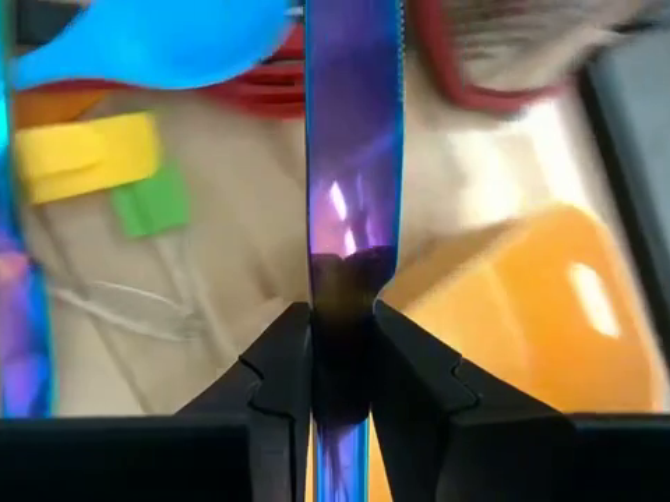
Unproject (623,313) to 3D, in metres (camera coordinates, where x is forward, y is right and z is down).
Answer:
(0.262, 0.159, 0.034)

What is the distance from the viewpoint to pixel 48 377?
0.622 ft

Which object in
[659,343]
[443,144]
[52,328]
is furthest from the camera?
[659,343]

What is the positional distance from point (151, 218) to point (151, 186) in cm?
1.6

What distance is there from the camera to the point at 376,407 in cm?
9.2

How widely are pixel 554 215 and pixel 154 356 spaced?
0.694 ft

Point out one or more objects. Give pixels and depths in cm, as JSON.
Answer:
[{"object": "purple knife", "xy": [351, 140], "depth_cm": 8.2}, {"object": "blue spoon", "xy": [182, 43], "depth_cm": 19.1}]

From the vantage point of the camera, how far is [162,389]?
221 millimetres

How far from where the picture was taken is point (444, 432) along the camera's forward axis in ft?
0.202

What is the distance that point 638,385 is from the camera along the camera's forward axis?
26.7cm

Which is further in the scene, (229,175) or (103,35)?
(229,175)

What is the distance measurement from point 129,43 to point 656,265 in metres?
0.398

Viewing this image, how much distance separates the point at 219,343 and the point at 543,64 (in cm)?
23.6

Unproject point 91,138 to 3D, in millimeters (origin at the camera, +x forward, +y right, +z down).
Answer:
(195, -109, -50)

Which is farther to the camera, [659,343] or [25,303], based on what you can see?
[659,343]

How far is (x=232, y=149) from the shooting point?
0.239 meters

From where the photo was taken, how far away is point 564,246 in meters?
0.260

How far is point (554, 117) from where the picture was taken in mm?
344
